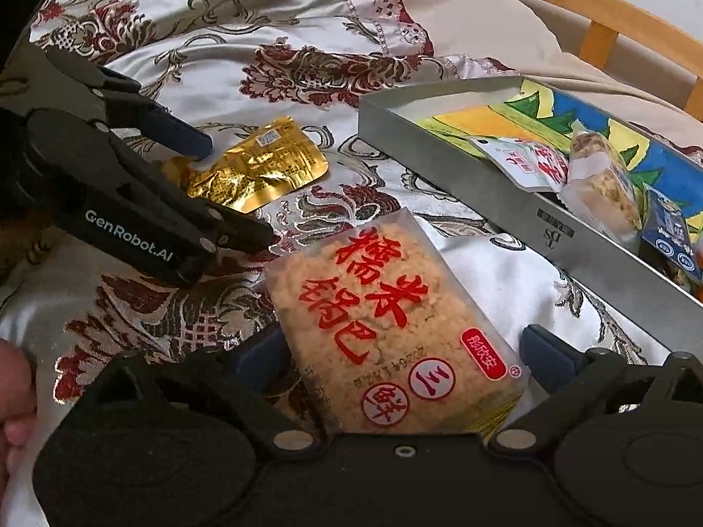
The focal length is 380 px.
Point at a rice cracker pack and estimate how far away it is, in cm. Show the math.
Position in the image: (386, 321)
Edge pixels: (303, 379), (478, 307)
Size in the image = sqrt((478 - 303)^2 + (379 - 307)^2) = 189 px
Real size ≈ 6.5 cm
Distance = focal length * real size / size in the image = 380 * 6.5 / 189 = 13.1 cm
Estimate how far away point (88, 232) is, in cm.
8.7
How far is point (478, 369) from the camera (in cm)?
11.6
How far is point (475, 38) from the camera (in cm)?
48.9
